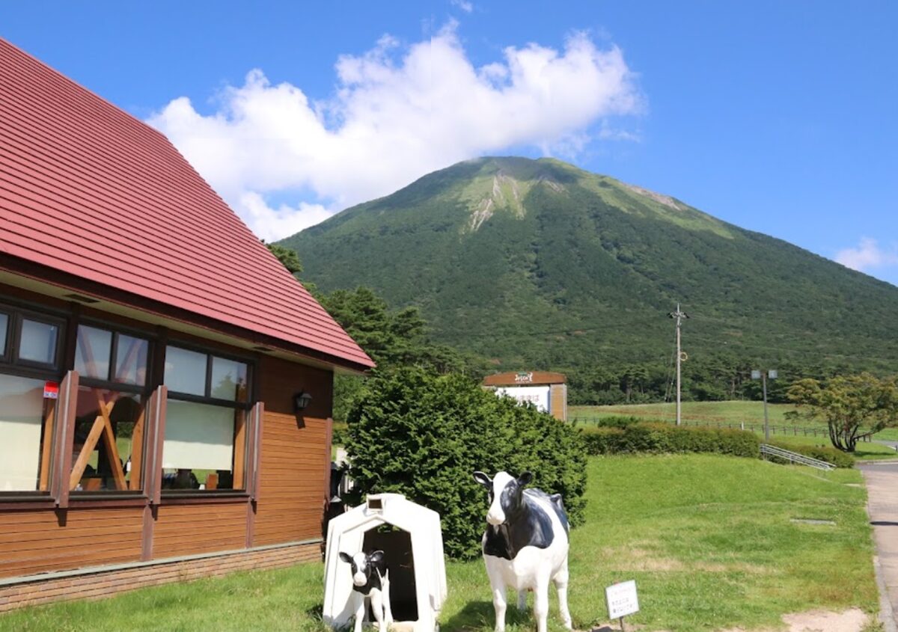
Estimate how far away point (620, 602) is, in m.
6.520
